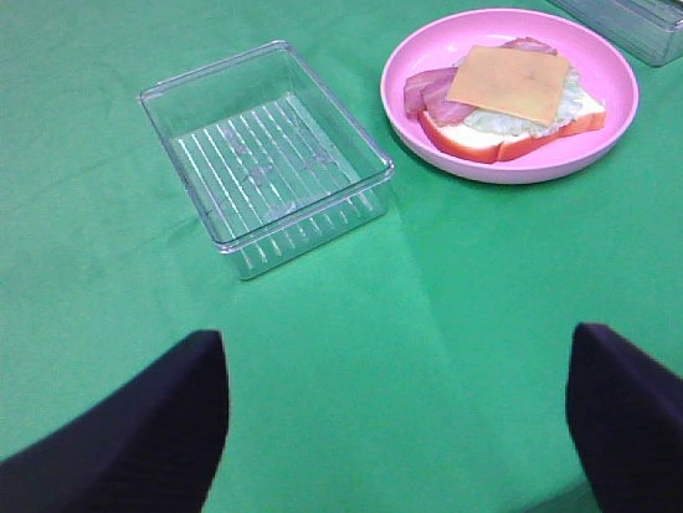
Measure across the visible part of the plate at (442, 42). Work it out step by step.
True span ≈ 20.8 cm
Edges: (381, 96), (638, 96)
Apparent span = 638 − 381 = 257 px
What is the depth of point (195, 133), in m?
0.534
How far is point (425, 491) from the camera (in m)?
0.336
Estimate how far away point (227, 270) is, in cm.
43.8
